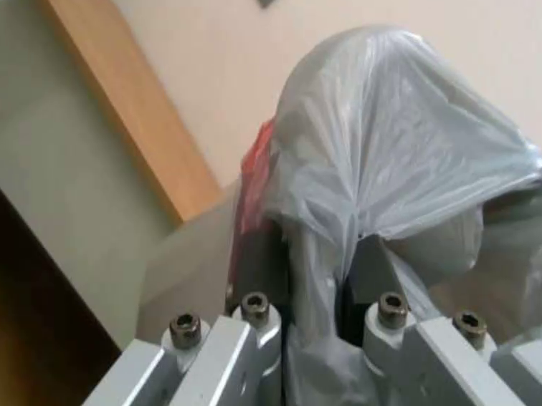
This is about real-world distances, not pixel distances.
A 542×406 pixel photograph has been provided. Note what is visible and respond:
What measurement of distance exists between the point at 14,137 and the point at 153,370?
0.43m

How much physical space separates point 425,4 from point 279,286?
0.80 meters

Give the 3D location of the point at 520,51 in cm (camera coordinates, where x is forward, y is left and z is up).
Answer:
(79.1, -56.7, 25.7)

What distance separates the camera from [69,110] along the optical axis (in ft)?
1.33

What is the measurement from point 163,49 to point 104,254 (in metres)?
0.39

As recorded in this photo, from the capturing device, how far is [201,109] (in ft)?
2.42

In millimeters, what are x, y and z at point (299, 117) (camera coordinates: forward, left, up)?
(125, -10, 23)

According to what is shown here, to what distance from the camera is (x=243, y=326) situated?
83 mm

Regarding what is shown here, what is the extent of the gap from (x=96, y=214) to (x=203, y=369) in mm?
410

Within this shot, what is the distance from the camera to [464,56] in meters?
0.78

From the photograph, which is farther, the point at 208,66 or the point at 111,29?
the point at 208,66

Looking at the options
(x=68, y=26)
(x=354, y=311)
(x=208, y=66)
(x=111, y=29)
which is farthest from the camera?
(x=208, y=66)

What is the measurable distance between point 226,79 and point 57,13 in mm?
386

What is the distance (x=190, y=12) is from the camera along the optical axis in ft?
2.30

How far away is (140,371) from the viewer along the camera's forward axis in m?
0.07

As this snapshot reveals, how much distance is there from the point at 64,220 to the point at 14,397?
0.28 meters

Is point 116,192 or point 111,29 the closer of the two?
point 116,192

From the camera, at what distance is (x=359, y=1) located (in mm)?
738

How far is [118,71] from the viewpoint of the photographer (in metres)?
0.48

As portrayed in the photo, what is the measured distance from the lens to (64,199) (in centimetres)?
42.4

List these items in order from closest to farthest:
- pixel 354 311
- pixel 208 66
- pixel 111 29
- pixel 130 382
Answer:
1. pixel 130 382
2. pixel 354 311
3. pixel 111 29
4. pixel 208 66

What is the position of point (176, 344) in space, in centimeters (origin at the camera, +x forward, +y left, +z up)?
(8.9, 2.4, -2.7)

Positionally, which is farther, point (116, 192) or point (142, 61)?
point (142, 61)
